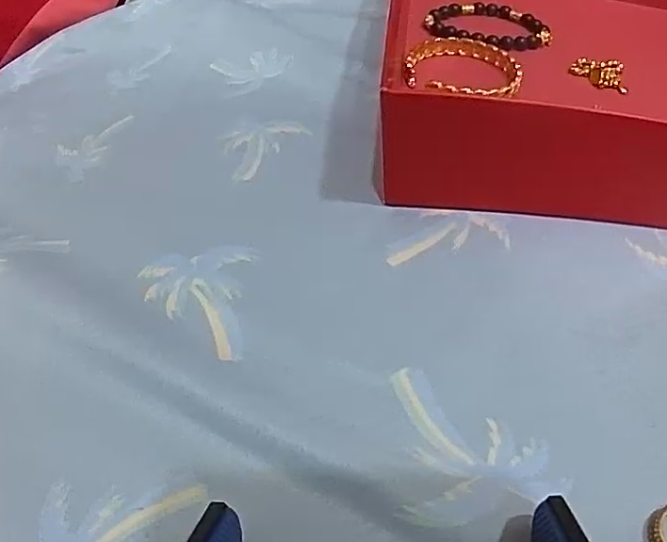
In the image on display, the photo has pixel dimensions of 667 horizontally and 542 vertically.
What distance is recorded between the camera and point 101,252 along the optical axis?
20.1 centimetres

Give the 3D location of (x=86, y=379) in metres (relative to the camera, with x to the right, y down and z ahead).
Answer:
(-0.073, 0.029, 0.157)

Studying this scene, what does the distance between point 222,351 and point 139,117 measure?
17.5 centimetres

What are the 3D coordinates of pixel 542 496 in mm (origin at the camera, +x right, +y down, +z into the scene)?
(49, 52, 122)

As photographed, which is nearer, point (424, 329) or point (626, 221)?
point (424, 329)

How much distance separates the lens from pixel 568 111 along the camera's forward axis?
168mm

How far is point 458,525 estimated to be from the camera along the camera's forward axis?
0.389 feet

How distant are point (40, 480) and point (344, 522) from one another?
0.082 m

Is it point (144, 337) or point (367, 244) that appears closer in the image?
point (144, 337)

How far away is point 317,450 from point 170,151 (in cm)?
16.9

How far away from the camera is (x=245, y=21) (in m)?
0.340

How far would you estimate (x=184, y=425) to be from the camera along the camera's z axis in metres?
0.143

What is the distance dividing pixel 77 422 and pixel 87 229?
9.3 centimetres

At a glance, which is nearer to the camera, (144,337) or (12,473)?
(12,473)

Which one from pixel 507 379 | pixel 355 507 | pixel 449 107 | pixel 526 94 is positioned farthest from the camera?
pixel 526 94

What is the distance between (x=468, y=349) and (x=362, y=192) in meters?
0.083

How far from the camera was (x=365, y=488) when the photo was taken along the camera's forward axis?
128 millimetres

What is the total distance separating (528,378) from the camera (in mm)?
149

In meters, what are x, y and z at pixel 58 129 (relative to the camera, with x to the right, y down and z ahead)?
(-0.151, -0.081, 0.288)

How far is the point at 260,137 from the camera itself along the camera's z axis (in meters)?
0.255

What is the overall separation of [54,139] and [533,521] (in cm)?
28.3

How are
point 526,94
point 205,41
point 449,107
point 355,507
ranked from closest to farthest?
point 355,507 → point 449,107 → point 526,94 → point 205,41

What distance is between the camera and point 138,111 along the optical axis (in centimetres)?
28.9
